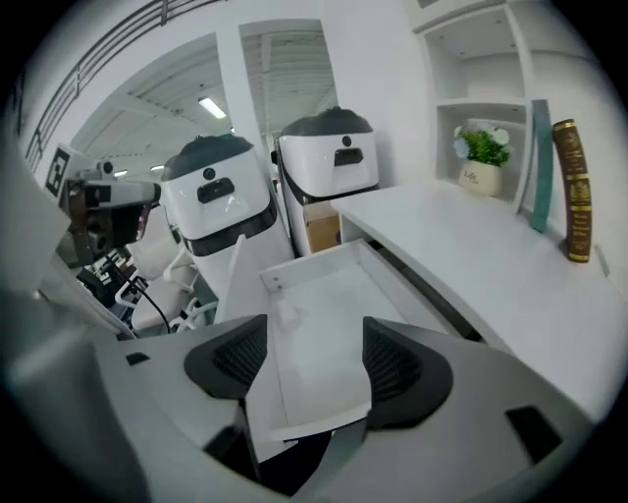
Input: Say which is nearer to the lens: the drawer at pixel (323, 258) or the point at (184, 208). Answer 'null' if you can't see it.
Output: drawer at pixel (323, 258)
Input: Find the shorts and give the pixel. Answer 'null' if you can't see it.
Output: null
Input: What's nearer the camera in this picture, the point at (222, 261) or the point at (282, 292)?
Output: point at (282, 292)
